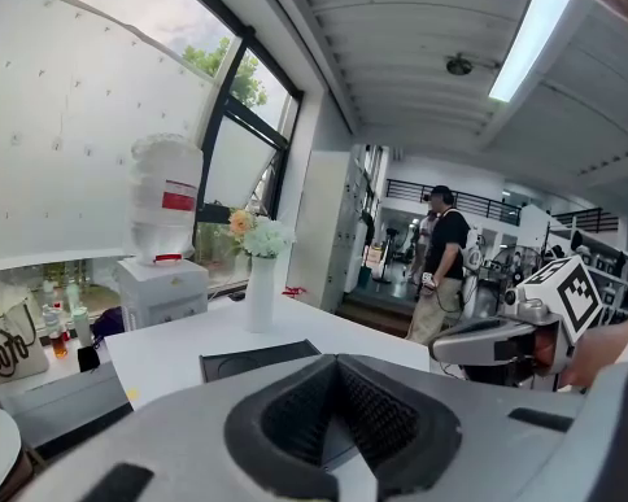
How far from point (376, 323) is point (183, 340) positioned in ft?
7.507

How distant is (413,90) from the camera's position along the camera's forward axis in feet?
5.899

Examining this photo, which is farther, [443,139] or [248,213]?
[443,139]

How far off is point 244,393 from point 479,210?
231.89 inches

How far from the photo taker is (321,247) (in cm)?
189.2

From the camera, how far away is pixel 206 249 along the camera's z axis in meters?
1.749

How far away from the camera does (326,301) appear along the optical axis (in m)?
2.057

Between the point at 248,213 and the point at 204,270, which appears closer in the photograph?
the point at 248,213

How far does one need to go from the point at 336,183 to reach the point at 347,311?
5.429 ft

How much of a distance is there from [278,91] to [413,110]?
1.805m

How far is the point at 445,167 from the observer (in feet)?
13.886

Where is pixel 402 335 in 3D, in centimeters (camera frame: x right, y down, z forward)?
(107.1, 103.4, 211.8)

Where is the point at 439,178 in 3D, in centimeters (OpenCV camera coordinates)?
(319.8, -192.6, 432.6)

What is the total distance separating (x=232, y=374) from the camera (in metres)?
0.309

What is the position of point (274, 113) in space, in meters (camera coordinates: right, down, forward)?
(-0.455, -1.502, 1.901)

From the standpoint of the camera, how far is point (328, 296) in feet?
6.867

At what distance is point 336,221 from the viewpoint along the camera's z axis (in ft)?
6.004

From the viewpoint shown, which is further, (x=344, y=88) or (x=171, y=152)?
(x=344, y=88)

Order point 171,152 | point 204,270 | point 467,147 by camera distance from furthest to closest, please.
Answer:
point 467,147, point 204,270, point 171,152

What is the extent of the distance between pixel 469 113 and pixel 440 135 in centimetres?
61.2

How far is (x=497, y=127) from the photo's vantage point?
1553 mm

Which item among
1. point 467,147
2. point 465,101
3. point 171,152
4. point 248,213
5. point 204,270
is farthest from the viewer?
point 467,147

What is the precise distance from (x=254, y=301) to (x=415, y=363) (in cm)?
53.6
